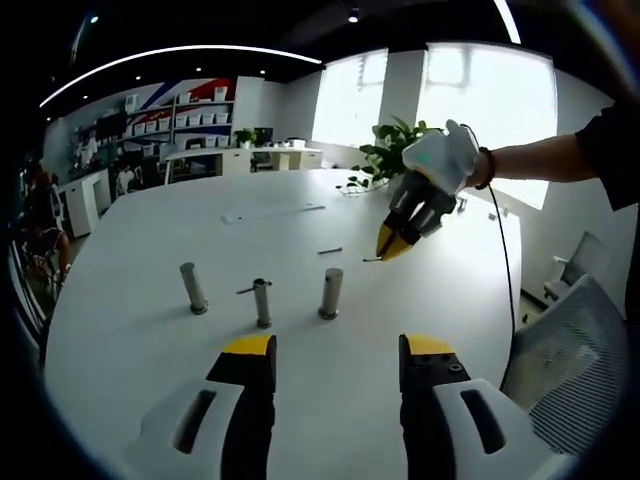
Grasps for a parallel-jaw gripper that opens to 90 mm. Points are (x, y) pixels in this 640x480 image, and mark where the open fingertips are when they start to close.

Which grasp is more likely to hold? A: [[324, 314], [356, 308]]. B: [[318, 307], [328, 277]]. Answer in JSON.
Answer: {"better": "B", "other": "misses"}

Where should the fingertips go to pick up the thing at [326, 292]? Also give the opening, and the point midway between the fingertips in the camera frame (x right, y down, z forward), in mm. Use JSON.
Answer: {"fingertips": [[321, 285], [339, 301]], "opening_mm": 33, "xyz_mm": [-2, 58, 245]}

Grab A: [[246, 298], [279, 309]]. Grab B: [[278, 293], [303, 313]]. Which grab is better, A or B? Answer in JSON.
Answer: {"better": "A", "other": "slips"}

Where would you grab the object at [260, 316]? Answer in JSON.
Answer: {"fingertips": [[245, 305], [280, 302]]}

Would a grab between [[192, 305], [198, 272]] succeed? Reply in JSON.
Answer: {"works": true}

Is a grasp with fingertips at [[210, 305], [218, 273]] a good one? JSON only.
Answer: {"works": false, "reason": "misses"}

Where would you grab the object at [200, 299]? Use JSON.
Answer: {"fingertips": [[178, 293], [208, 283]]}

